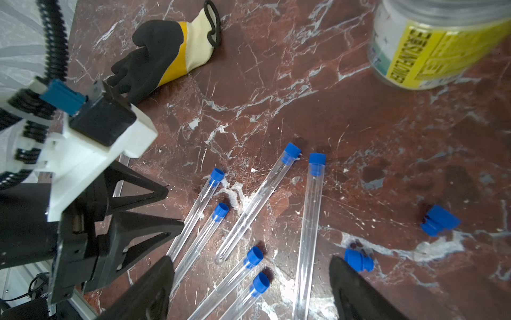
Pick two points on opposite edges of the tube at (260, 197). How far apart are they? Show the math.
True span ~ 16.5 cm
Endpoints: (217, 263), (295, 146)
Span in the image = sqrt((295 - 217)**2 + (263 - 146)**2) = 141 px
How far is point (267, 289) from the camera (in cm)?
19.5
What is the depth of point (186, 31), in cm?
28.1
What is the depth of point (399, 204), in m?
0.155
